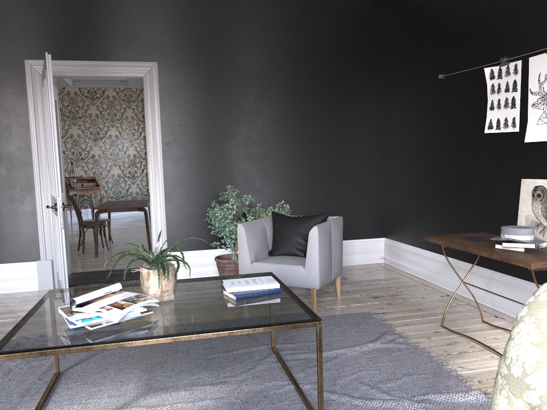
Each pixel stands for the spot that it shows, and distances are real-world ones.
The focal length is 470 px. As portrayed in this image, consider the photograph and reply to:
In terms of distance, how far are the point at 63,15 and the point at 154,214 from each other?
7.80 feet

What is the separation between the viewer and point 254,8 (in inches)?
220

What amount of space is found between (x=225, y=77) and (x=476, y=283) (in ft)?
11.6

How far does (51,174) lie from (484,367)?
4277mm

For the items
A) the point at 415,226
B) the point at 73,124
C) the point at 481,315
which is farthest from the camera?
the point at 73,124

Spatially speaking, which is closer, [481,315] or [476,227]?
[481,315]

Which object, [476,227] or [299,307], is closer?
[299,307]

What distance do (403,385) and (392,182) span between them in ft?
11.7

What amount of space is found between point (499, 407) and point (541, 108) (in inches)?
115

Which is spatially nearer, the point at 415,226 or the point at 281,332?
the point at 281,332

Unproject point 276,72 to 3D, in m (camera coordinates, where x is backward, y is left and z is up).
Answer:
(-5.73, -0.04, 1.71)

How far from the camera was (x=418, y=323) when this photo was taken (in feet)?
12.6

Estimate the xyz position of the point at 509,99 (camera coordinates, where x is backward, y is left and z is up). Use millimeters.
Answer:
(-3863, -1928, 938)

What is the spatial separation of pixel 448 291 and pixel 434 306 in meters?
0.55

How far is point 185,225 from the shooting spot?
5651 millimetres

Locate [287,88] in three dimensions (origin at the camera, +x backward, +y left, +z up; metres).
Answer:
(-5.78, -0.17, 1.54)

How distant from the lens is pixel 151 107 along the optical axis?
5.44 meters

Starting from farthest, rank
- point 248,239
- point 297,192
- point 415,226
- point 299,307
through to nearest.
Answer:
point 297,192
point 415,226
point 248,239
point 299,307

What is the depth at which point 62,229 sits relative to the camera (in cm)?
440

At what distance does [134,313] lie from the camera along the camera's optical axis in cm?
228

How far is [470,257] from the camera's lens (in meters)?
4.49

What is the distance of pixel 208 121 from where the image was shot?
18.4 feet

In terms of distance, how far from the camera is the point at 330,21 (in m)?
5.82
